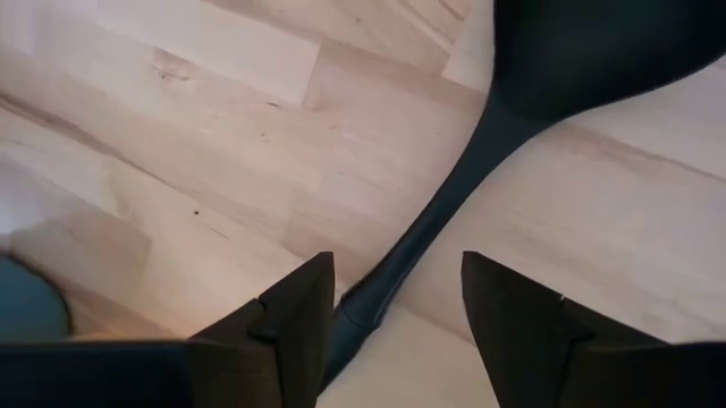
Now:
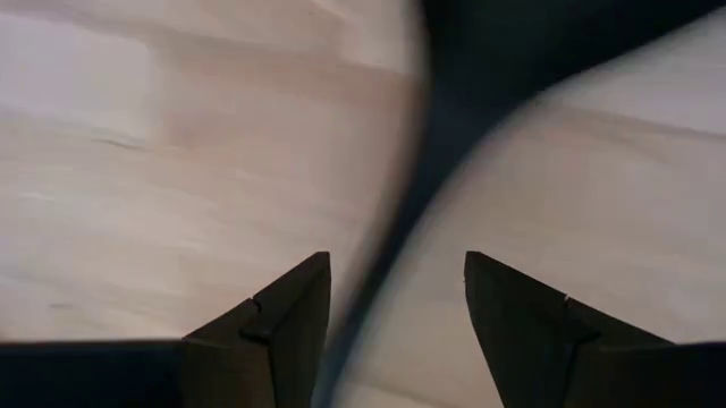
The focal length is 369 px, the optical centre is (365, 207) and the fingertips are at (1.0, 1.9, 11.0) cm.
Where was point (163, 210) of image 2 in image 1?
[292, 154]
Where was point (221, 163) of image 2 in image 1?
[342, 127]
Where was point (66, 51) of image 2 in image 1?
[258, 38]
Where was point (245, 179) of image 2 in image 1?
[355, 140]
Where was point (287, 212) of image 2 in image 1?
[377, 167]
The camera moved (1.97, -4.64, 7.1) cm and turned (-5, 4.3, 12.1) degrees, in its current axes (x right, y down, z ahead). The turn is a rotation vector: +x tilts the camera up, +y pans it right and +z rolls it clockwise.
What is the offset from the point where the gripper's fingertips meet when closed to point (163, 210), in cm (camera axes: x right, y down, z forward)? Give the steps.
Same point in image 1: (292, 154)
Lens distortion: small
Without the rotation = (292, 154) rotated by (5, -4.3, -12.1) degrees = (248, 140)
Parallax in x = 248 − 163 = 85 px
Pixels from centre = 248 − 365 = -117 px
Depth = (focal length × move right − pixels from centre × move ahead) / parallax = (369 × 1.97 − (-117) × 7.1) / 85 = (726.93 − (-830.7)) / 85 = 1557.63 / 85 = 18.3 cm
Right of the camera = (x − centre x) × depth / focal length = (163 − 365) × 18.3 / 369 = -10.0 cm
Down from the camera = (y − centre y) × depth / focal length = (210 − 207) × 18.3 / 369 = 0.1 cm
From the fingertips = (right, down, depth) − fingertips = (-10.0, 0.1, 18.3) − (1.0, 1.9, 11.0) = (-11.0, -1.8, 7.3) cm
Is that point where the fingertips would close? no
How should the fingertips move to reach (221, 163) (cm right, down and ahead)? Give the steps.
Same point in image 1: (342, 127)
Lens distortion: small
Without the rotation = (342, 127) rotated by (5, -4.3, -12.1) degrees = (293, 102)
Parallax in x = 293 − 221 = 72 px
Pixels from centre = 293 − 365 = -72 px
Depth = (focal length × move right − pixels from centre × move ahead) / parallax = (369 × 1.97 − (-72) × 7.1) / 72 = (726.93 − (-511.2)) / 72 = 1238.13 / 72 = 17.2 cm
Right of the camera = (x − centre x) × depth / focal length = (221 − 365) × 17.2 / 369 = -6.7 cm
Down from the camera = (y − centre y) × depth / focal length = (163 − 207) × 17.2 / 369 = -2.1 cm
From the fingertips = (right, down, depth) − fingertips = (-6.7, -2.1, 17.2) − (1.0, 1.9, 11.0) = (-7.7, -4.0, 6.2) cm
Is that point where the fingertips would close? no
